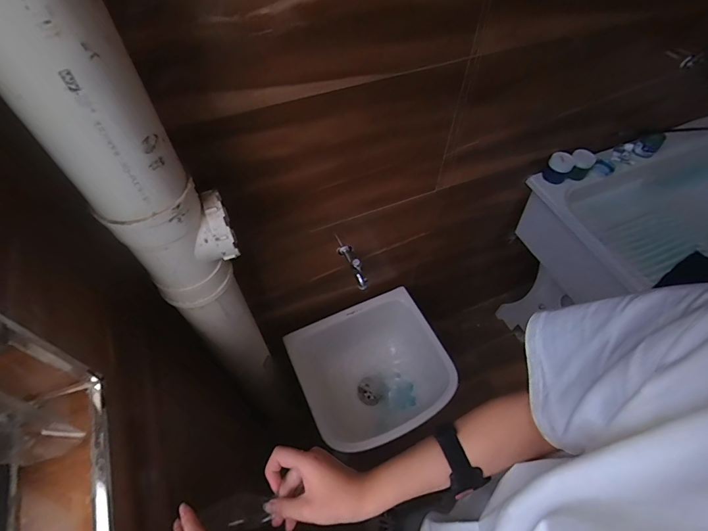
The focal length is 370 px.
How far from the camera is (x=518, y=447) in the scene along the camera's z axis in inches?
16.08

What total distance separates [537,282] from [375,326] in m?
0.659

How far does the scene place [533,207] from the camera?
104.6cm

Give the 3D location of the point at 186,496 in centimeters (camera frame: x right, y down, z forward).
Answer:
(-27.1, 37.4, 60.0)

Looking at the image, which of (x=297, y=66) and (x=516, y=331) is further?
(x=516, y=331)

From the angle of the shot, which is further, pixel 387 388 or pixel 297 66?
pixel 387 388

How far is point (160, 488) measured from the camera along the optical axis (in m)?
0.510

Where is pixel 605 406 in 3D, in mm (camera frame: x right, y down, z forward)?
(190, 107, 281)

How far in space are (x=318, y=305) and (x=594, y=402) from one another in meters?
0.805

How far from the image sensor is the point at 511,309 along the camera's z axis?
154.8 cm

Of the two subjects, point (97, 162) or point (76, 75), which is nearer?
point (76, 75)

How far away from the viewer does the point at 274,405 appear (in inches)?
36.02

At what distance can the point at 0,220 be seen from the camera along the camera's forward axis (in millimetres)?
370

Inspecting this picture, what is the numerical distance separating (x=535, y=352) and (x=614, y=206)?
1.016 m

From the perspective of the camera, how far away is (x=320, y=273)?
95.2 cm

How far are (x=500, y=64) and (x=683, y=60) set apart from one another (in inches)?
25.51

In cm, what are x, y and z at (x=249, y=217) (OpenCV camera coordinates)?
(-19.8, -9.0, 70.2)

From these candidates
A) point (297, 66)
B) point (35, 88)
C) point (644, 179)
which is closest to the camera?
point (35, 88)

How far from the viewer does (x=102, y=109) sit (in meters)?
0.328

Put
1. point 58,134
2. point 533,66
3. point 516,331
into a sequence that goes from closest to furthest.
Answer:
1. point 58,134
2. point 533,66
3. point 516,331

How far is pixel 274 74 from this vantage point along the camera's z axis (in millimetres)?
551

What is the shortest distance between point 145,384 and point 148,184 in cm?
34.2

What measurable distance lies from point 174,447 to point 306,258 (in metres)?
0.464
